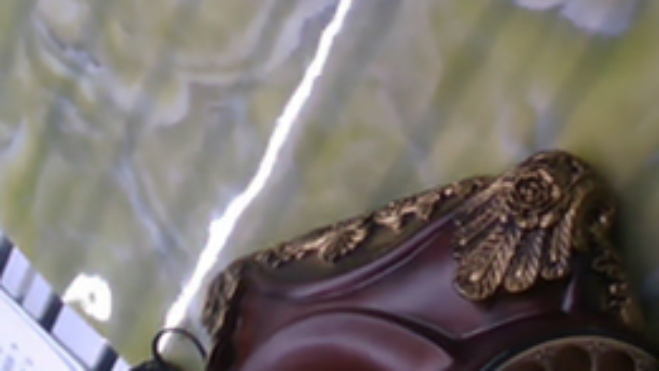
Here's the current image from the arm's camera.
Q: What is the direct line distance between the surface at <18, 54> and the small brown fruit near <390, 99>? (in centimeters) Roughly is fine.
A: I can't answer that: there isn't a small brown fruit in the photo.
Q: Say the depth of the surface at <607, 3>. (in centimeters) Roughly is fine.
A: ~38 cm
